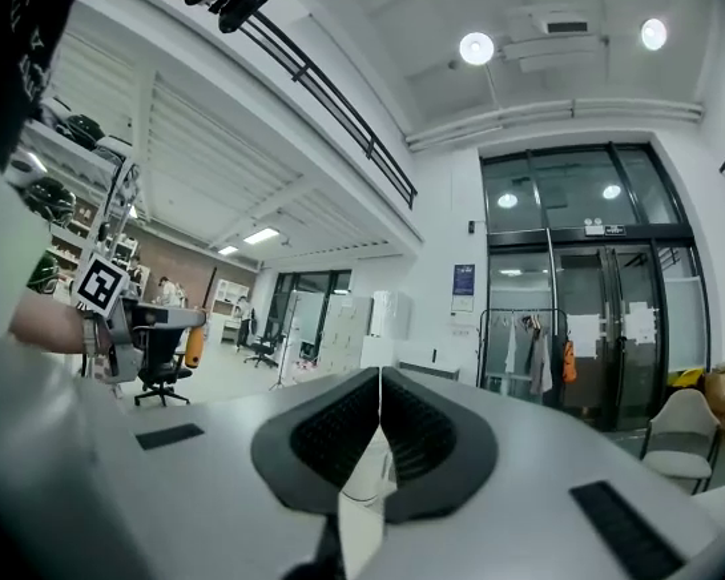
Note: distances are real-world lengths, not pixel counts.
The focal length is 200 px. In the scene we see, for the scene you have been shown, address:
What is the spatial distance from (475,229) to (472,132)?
1927mm

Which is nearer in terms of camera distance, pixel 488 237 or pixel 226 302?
pixel 488 237

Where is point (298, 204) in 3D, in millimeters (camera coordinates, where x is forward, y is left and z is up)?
(2699, 938, 1216)

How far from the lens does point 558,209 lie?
205.3 centimetres

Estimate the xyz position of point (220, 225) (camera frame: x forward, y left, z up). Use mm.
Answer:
(3813, 3123, 1332)

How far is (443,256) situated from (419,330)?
1.151 metres

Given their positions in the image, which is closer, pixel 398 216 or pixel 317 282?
pixel 398 216

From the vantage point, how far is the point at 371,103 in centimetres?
257.0

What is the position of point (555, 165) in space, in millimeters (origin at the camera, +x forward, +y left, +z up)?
(2112, -3228, 2065)

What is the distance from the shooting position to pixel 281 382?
3438 millimetres

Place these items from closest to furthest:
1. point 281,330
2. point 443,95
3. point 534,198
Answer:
point 534,198 < point 443,95 < point 281,330

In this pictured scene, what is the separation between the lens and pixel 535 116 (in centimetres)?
185.8

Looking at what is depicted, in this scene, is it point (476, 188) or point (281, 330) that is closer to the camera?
point (476, 188)

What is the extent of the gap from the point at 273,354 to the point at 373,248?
3.527m

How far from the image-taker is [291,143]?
1339 millimetres

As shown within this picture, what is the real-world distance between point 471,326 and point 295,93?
3.079 metres

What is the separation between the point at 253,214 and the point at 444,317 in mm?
3227

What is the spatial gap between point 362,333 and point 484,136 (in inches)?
161.16

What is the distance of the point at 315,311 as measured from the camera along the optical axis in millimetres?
4603

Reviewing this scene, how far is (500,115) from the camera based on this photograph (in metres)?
2.132

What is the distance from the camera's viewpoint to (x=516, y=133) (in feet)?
7.498

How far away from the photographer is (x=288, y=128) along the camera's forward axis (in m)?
1.291

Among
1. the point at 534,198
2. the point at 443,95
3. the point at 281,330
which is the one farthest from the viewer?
the point at 281,330
